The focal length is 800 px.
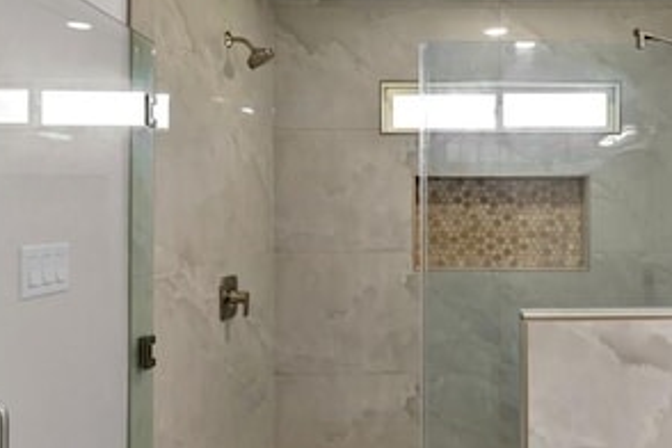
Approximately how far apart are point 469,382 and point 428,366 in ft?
0.42

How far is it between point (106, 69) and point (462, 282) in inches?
43.0

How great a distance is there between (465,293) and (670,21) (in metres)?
2.16

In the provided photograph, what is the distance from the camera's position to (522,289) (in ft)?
7.37

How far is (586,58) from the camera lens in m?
2.23

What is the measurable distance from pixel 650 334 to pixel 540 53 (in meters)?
0.86

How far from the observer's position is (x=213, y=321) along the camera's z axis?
304 centimetres

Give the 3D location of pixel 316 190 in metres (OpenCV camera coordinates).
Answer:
(-0.08, -0.16, 3.89)

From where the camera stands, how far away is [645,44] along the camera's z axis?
7.29 ft

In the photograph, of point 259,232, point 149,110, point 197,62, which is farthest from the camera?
point 259,232

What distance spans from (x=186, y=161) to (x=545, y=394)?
4.62 ft

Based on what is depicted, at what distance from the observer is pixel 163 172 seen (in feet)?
8.48

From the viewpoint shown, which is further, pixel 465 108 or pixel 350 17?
pixel 350 17

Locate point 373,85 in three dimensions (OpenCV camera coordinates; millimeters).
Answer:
(191, -665, 3843)

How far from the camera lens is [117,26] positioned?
2.16 meters

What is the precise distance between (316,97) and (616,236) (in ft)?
6.53

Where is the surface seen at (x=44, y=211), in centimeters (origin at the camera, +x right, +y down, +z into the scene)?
(-61, -3, 186)

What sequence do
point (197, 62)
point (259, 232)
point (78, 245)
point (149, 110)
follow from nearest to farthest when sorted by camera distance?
point (78, 245), point (149, 110), point (197, 62), point (259, 232)

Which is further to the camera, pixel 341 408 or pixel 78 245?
pixel 341 408

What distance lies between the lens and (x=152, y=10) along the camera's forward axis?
8.22ft

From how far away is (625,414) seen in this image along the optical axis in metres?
2.09

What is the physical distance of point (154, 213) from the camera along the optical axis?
2.51m

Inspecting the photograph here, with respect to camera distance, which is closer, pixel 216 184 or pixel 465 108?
pixel 465 108
